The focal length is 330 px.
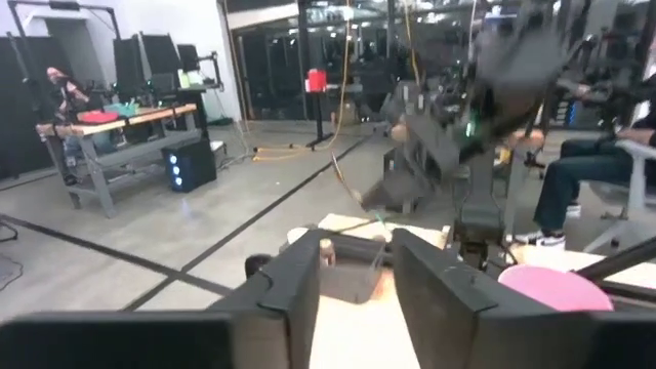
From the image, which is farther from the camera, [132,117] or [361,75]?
[361,75]

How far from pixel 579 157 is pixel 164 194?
378.4cm

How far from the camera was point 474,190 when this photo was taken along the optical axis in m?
0.604

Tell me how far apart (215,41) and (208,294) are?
471.5 cm

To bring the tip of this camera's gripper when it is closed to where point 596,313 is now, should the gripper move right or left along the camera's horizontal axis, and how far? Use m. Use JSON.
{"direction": "right", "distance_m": 0.019}

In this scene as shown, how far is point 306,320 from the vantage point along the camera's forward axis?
77mm

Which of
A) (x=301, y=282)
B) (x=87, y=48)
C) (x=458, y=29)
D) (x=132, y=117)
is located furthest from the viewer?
(x=458, y=29)

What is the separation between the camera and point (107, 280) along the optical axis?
7.429ft

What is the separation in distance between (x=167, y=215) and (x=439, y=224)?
8.187 ft

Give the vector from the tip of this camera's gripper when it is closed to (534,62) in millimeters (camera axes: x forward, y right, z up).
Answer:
(168, 163, 125)

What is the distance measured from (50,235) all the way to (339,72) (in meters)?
4.120

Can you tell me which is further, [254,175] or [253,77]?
[253,77]

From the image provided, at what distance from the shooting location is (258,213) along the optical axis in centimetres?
310.5

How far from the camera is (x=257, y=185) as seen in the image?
380.9 centimetres

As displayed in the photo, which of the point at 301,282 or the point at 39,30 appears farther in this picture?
the point at 39,30

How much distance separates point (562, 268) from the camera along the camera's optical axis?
67.1 cm

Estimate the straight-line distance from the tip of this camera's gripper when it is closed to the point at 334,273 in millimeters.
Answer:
534

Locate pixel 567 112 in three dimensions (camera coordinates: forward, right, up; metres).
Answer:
(1.865, 1.350, 0.429)

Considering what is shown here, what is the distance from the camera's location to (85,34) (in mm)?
3849

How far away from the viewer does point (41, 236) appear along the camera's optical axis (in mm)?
2939

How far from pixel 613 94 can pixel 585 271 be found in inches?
54.51

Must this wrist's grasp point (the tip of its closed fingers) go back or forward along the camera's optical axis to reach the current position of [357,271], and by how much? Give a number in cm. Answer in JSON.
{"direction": "forward", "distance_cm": 49.2}

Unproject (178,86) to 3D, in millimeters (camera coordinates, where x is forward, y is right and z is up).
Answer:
(4174, -1915, 1280)

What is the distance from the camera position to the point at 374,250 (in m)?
0.717

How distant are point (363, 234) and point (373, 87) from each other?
445.1 cm

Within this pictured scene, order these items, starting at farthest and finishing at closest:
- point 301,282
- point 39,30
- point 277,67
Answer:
point 277,67 → point 39,30 → point 301,282

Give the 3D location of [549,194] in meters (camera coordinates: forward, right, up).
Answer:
(1.971, 1.319, -0.040)
